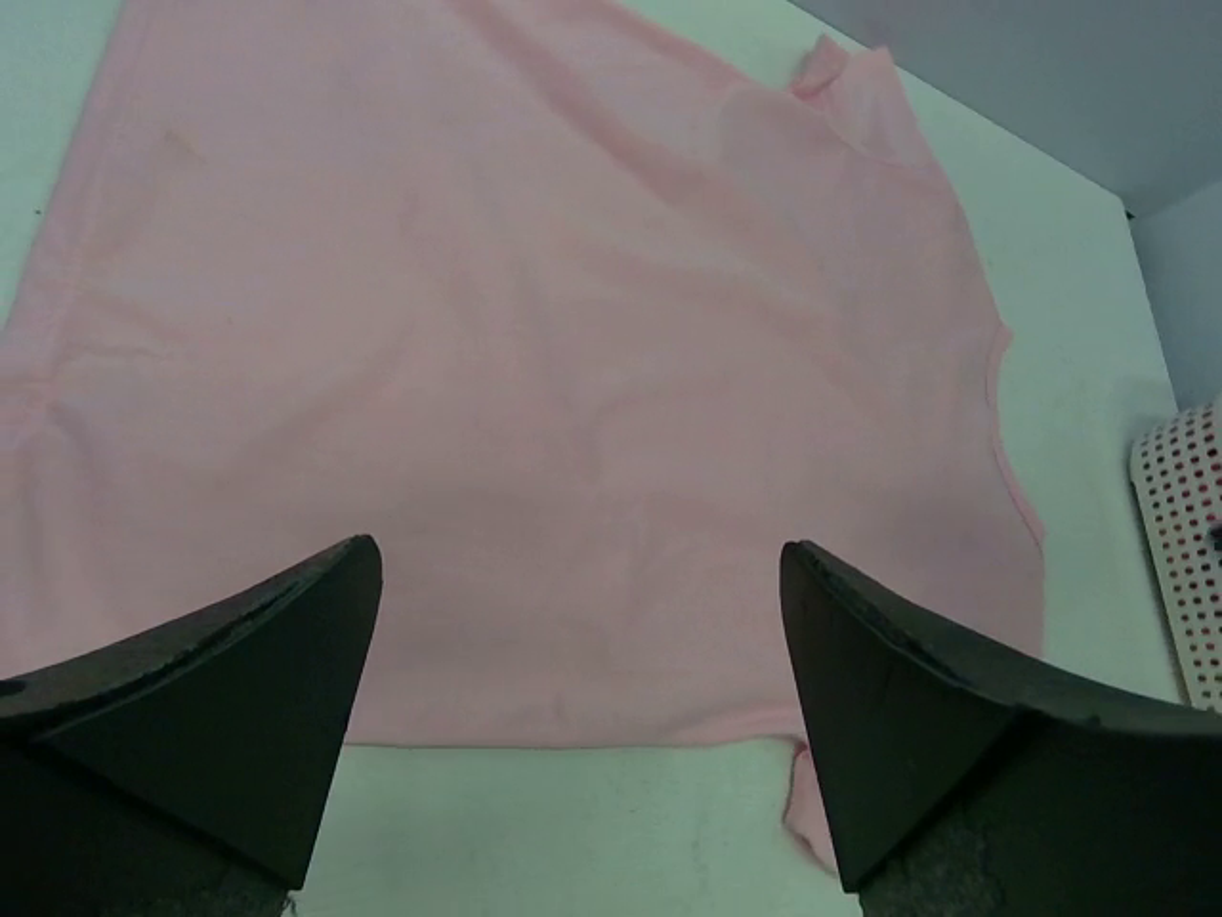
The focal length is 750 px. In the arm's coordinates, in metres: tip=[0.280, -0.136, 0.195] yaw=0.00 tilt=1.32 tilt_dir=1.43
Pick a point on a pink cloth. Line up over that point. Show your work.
Pink cloth: pixel (520, 295)
Where the gripper would land: (371, 659)
Gap right in the image ~ 0.047 m
Gap up in the image ~ 0.182 m
Image right, in the arm's axes = (cos(yaw), sin(yaw)) = (cos(0.00), sin(0.00)) = (1.000, 0.000)
Image up, in the arm's axes = (-sin(yaw), cos(yaw)) = (0.000, 1.000)
Move = gap right * image right + gap up * image up = 0.047 * (1.000, 0.000) + 0.182 * (0.000, 1.000) = (0.047, 0.182) m
Goal = tip + move = (0.280, -0.136) + (0.047, 0.182) = (0.327, 0.046) m
Distance to move = sqrt(0.047**2 + 0.182**2) = 0.188 m
Lined up before the move (within 0.02 m)? 0.188 >= 0.02, so no
